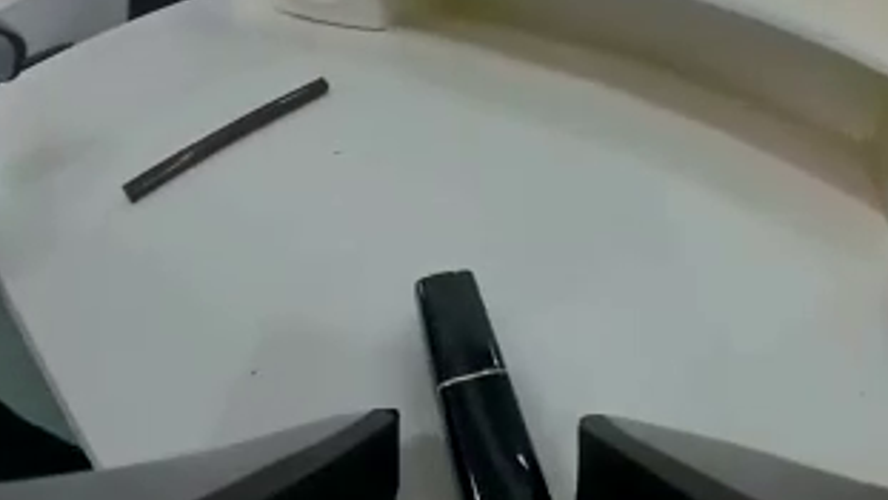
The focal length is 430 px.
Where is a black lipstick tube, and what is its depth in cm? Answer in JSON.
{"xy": [492, 450], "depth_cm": 10.0}
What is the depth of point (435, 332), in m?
0.123
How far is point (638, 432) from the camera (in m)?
0.081
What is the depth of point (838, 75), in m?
0.256
